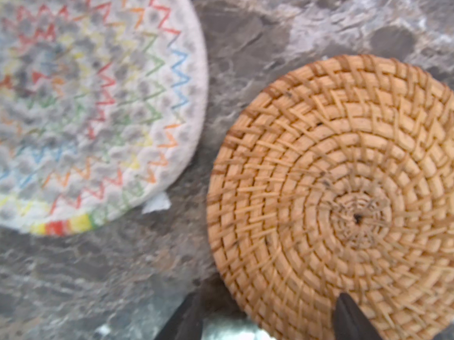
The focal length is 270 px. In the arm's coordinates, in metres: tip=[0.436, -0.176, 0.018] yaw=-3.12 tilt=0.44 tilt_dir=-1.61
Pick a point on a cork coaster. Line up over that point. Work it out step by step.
Cork coaster: pixel (353, 196)
Where the gripper would land: (263, 308)
Gap right in the picture ≈ 0.034 m
Gap up in the picture ≈ 0.037 m
Picture right, in the arm's axes = (cos(yaw), sin(yaw)) = (cos(-3.12), sin(-3.12)) = (-1.000, -0.022)
Picture up, in the arm's axes = (-sin(yaw), cos(yaw)) = (0.022, -1.000)
Move = gap right · picture right + gap up · picture up = 0.034 · (-1.000, -0.022) + 0.037 · (0.022, -1.000) = (-0.033, -0.038) m
Target = tip + move = (0.436, -0.176) + (-0.033, -0.038) = (0.403, -0.214) m
Distance to move = √((-0.033)² + (-0.038)²) = 0.050 m
Lined up before moving (within 0.02 m)? 0.050 ≥ 0.02, so no
